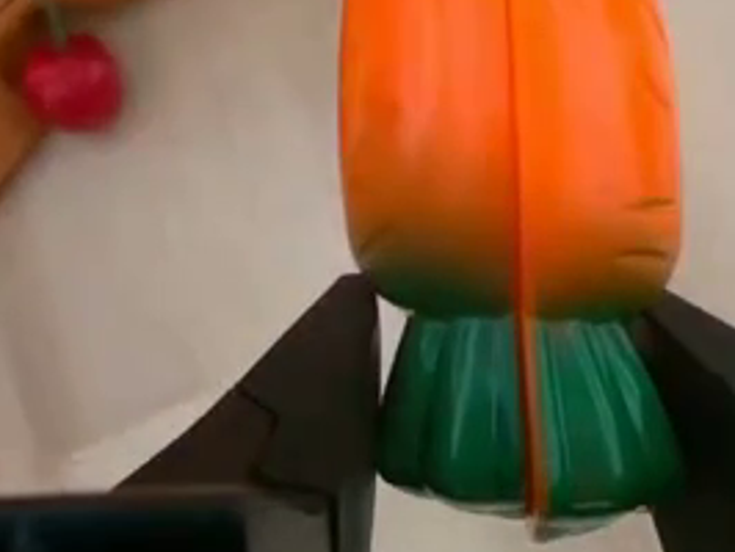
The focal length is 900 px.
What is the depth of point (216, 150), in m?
0.228
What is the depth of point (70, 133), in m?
0.235
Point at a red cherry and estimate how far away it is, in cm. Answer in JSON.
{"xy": [67, 70], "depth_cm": 21.6}
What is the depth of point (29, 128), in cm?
22.9
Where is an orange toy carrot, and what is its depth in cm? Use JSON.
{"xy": [509, 131], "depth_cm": 8.2}
